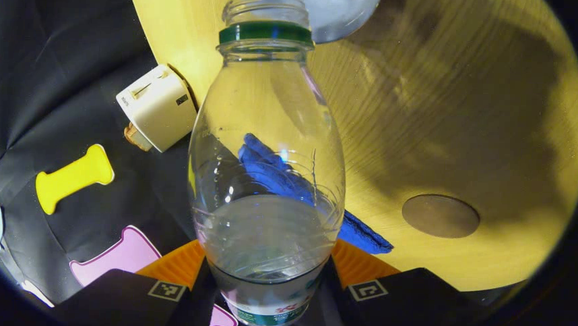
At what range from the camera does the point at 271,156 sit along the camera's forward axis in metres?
0.073

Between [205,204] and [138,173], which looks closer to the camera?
[205,204]

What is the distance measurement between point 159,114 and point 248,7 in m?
0.442

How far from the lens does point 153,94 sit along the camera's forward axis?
37.4 cm

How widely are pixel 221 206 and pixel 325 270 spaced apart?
0.069m

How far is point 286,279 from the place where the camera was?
0.087 m

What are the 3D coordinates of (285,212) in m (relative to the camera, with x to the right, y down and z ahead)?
(-0.001, 0.021, 0.078)

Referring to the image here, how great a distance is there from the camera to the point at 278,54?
0.222 ft

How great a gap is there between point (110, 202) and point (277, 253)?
547 mm

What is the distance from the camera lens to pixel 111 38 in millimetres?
359

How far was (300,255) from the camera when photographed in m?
0.086

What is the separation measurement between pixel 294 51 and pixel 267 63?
1.2 cm

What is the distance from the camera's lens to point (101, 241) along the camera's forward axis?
0.344 meters

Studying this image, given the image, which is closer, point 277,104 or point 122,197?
point 277,104

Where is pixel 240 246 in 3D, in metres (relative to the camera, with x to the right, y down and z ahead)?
(-0.019, 0.039, 0.081)

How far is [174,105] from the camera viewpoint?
425 millimetres

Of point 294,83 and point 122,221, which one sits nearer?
point 294,83

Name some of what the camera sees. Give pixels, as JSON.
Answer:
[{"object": "round brown coaster", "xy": [440, 216]}, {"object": "clear water bottle", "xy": [265, 159]}]
